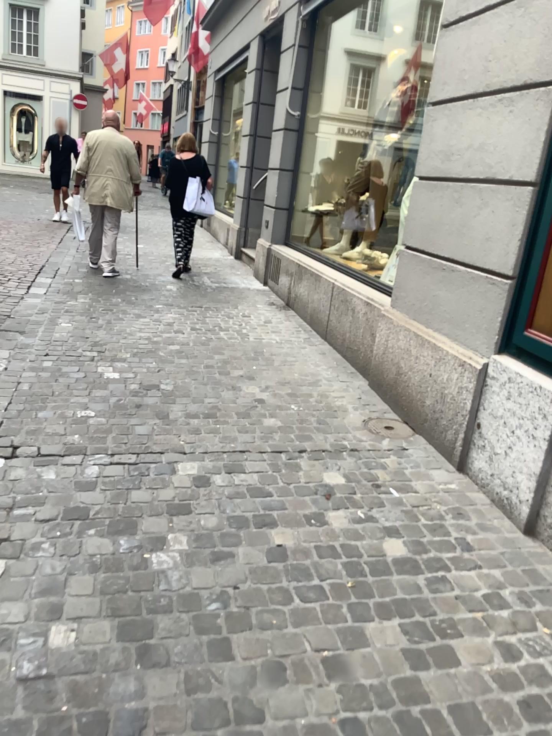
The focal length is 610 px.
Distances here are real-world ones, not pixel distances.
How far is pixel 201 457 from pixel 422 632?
1321 millimetres

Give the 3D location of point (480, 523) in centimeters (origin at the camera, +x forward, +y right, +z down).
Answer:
(253, 85, 68)

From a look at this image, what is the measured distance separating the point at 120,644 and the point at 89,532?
0.57 m

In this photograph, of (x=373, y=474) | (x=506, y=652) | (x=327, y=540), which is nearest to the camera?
(x=506, y=652)

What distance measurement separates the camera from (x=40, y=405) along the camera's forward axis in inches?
127

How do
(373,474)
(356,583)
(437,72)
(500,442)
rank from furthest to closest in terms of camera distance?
(437,72) → (373,474) → (500,442) → (356,583)

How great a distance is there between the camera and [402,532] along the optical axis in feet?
7.92

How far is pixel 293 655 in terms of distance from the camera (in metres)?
1.75

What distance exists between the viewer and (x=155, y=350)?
427 centimetres

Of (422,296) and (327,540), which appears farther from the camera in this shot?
(422,296)

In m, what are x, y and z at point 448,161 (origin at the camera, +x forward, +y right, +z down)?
(3.27, 0.93, -1.07)

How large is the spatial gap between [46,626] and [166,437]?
4.36ft

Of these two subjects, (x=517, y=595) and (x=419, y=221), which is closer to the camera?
(x=517, y=595)

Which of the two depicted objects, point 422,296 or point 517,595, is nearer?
point 517,595

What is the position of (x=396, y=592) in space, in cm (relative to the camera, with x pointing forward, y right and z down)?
(206, 41, 79)

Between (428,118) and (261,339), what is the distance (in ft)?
6.79

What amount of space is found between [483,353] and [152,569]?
1.77 meters

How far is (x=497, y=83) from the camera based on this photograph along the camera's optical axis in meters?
2.85

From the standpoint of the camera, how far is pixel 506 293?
9.01ft

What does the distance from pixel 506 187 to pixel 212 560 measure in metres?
2.06

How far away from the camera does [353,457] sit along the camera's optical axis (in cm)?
303

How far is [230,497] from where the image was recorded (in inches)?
100

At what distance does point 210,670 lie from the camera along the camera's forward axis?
1.67 meters
